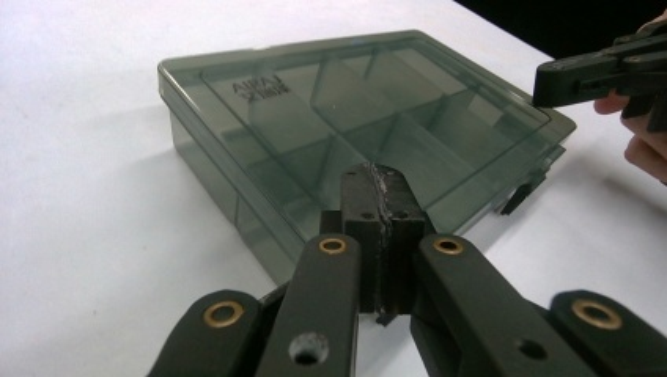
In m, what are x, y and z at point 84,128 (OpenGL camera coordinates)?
(-0.125, 0.030, -0.170)

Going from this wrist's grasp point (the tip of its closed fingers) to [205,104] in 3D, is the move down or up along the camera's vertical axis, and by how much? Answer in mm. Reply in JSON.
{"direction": "up", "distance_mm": 42}

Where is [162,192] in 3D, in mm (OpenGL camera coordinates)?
(-78, -2, -157)

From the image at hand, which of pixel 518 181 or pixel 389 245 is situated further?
pixel 518 181

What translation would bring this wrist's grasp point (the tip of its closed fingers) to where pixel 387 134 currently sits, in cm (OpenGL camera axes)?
(2.0, 3.6, -7.2)

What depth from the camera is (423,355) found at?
0.246 feet

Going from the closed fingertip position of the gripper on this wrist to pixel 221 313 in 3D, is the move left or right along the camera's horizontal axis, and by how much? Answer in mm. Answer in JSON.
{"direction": "left", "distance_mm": 30}

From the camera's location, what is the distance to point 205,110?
141 millimetres

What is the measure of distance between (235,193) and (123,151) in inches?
2.83

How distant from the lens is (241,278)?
0.457 feet

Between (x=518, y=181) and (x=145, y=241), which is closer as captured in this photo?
(x=145, y=241)

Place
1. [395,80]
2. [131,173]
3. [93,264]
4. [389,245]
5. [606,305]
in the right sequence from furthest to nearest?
1. [395,80]
2. [131,173]
3. [93,264]
4. [389,245]
5. [606,305]

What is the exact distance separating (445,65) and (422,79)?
0.046m

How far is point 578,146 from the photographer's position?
0.987ft

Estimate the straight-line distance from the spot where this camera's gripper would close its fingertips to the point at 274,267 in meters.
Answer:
0.049

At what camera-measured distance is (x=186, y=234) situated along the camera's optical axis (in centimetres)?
14.6

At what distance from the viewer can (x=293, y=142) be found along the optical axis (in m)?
0.149

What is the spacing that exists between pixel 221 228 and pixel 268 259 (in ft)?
0.095

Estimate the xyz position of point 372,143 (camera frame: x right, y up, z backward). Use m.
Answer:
(0.021, 0.023, -0.180)

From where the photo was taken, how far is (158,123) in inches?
7.31

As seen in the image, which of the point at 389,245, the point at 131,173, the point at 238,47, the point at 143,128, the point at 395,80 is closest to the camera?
the point at 389,245

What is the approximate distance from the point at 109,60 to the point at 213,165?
0.432 ft

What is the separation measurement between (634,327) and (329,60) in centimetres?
19.0

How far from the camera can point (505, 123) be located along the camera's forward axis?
215 millimetres

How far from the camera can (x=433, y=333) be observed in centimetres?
7.1

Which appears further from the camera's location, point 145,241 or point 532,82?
point 532,82
